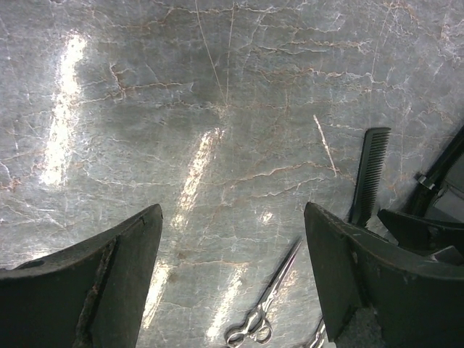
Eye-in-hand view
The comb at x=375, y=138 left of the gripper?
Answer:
nope
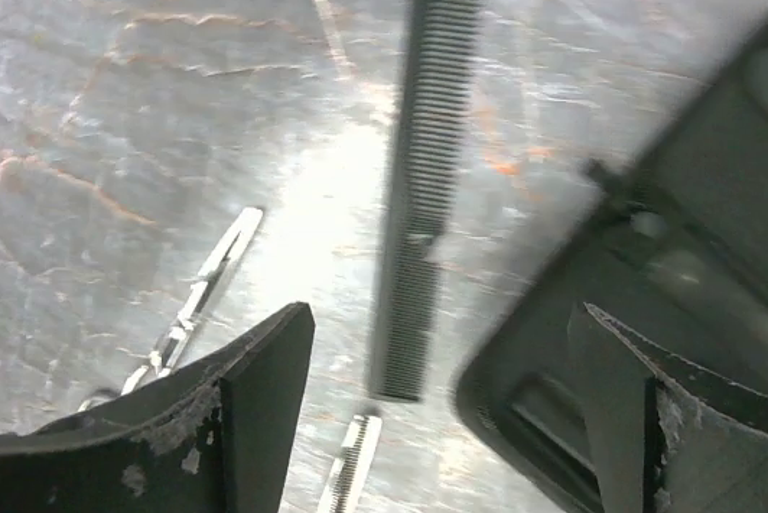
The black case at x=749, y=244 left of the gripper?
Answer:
nope
